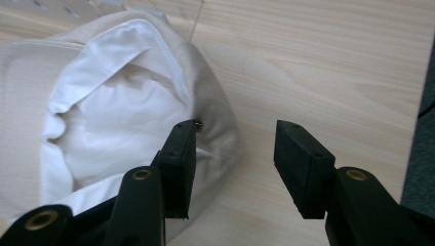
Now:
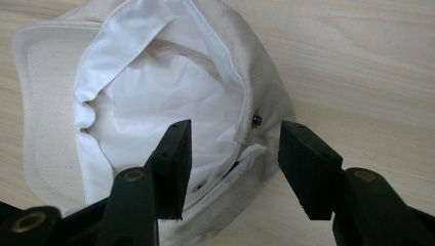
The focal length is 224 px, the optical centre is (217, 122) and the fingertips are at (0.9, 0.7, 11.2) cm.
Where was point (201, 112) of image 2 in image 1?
[165, 128]
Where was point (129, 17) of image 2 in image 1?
[109, 43]
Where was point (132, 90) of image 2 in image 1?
[104, 105]
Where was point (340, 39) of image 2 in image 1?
[284, 77]
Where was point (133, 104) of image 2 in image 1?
[104, 119]
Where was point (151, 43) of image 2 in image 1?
[126, 67]
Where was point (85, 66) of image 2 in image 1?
[63, 81]
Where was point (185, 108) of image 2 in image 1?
[150, 124]
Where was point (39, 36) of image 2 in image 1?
[24, 51]
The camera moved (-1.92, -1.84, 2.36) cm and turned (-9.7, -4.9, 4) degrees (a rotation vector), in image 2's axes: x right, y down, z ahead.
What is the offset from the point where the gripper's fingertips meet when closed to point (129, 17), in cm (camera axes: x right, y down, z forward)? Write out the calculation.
In image 1: (109, 43)
Lens distortion: small, but there's too little parallax to triangulate reliably
Estimated depth ≈ 17.9 cm
Right of the camera = (x − centre x) × depth / focal length = (129 − 217) × 17.9 / 224 = -7.0 cm
Down from the camera = (y − centre y) × depth / focal length = (17 − 122) × 17.9 / 224 = -8.4 cm
Offset = (right, down, depth) − fingertips = (-7.0, -8.4, 17.9) − (0.9, 0.7, 11.2) = (-7.9, -9.1, 6.7) cm
Would the fingertips close on that exact spot? no
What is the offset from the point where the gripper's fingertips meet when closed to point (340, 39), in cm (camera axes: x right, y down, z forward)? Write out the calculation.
In image 1: (284, 77)
Lens distortion: small
Corrected for the turn = (284, 77) rotated by (9.7, 4.9, -4) degrees = (305, 28)
Parallax in x = 305 − 340 = -35 px
Pixels from centre = 305 − 217 = 88 px
Depth = (focal length × move right − pixels from centre × move ahead) / parallax = (224 × (-1.92) − 88 × 2.36) / (-35) = (-430.08 − 207.68) / (-35) = -637.76 / (-35) = 18.2 cm
Right of the camera ≈ 10.1 cm
Down from the camera ≈ -6.9 cm
Offset = (right, down, depth) − fingertips = (10.1, -6.9, 18.2) − (0.9, 0.7, 11.2) = (9.2, -7.6, 7.0) cm
Would the fingertips close on that exact spot? no
